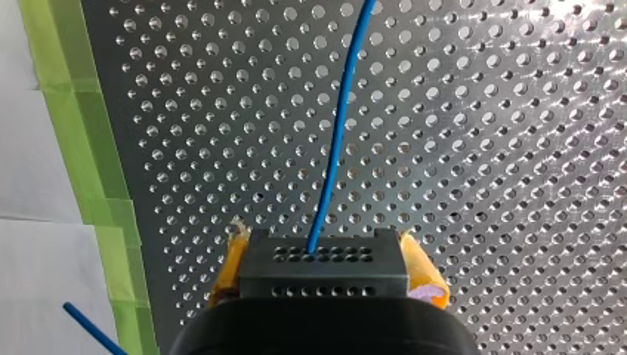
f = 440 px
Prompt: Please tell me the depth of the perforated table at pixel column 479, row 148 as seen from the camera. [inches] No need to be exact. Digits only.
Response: 13

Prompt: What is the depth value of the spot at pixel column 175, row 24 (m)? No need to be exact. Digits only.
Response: 0.33

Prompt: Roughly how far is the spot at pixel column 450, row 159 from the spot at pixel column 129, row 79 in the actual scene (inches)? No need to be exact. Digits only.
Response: 10

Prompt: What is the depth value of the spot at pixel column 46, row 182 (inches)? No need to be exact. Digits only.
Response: 15

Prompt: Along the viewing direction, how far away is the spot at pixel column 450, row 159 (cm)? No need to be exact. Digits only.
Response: 34

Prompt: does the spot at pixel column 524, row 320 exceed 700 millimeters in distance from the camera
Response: no

